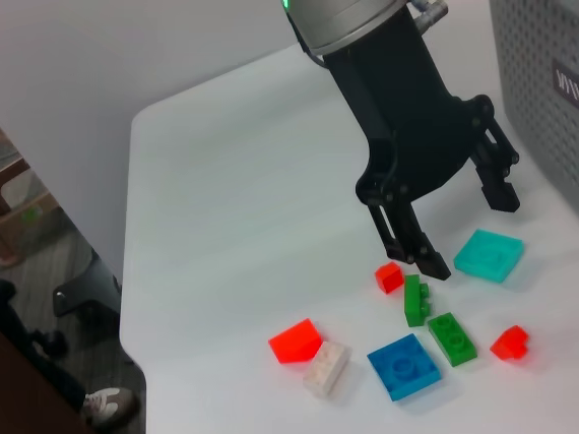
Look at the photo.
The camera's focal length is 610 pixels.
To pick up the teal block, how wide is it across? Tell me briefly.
It's about 3.5 cm across.
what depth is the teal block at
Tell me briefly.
Approximately 40.2 cm.
